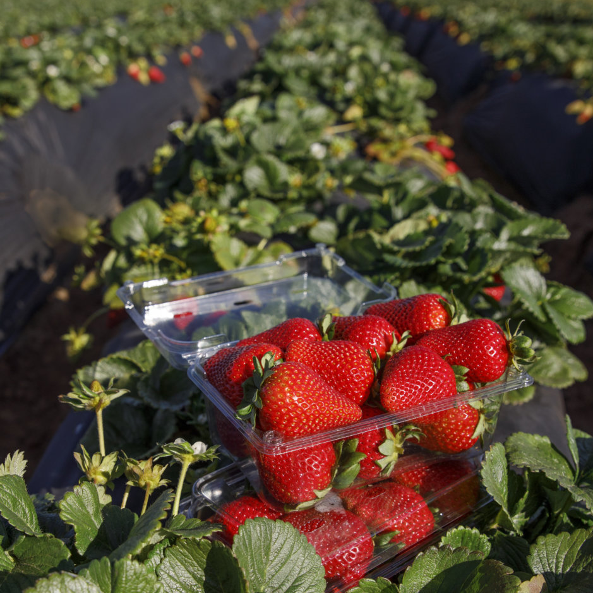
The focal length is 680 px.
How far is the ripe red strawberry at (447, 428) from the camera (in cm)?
35.1
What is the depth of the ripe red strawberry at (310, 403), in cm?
30.6
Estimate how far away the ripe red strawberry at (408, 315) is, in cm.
37.6
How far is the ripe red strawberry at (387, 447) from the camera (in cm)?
33.8
